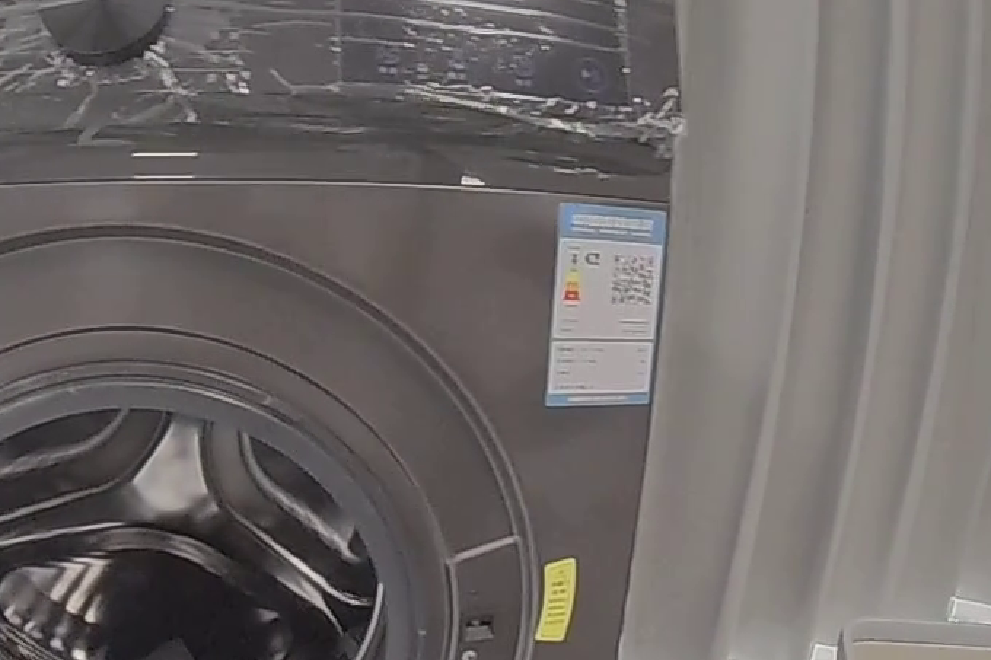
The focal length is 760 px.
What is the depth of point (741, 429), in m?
0.993
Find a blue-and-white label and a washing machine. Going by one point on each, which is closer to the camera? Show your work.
Blue-and-white label: at (615, 248), depth ≈ 39.7 cm
Washing machine: at (139, 348), depth ≈ 35.9 cm
Comparison: 35.9 < 39.7
Closer: washing machine
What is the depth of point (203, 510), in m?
0.664
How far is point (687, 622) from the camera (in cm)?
108.8
